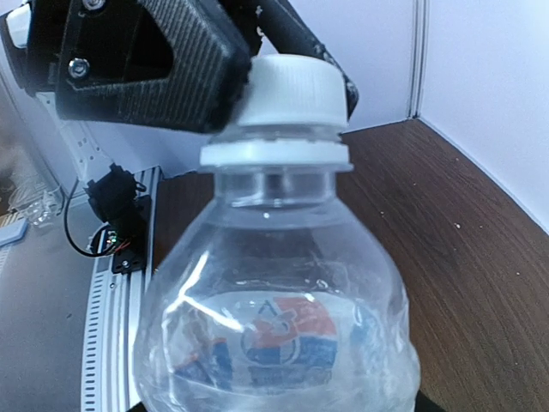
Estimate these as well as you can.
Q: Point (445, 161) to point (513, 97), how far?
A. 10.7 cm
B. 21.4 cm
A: B
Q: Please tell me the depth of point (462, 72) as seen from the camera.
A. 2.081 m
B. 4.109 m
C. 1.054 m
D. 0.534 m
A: D
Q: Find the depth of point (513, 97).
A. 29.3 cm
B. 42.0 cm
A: B
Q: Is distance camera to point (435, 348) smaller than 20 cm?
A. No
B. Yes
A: A
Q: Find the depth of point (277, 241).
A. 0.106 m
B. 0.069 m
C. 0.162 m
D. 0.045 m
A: B
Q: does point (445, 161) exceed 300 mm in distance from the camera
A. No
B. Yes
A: B
